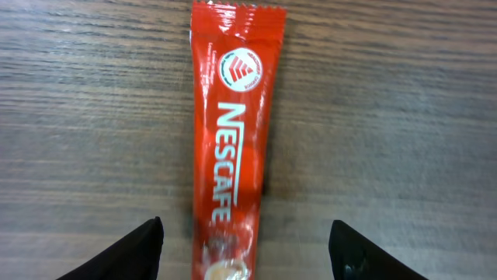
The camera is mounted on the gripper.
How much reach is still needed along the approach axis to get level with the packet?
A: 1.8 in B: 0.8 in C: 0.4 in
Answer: B
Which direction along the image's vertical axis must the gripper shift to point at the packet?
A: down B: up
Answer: B
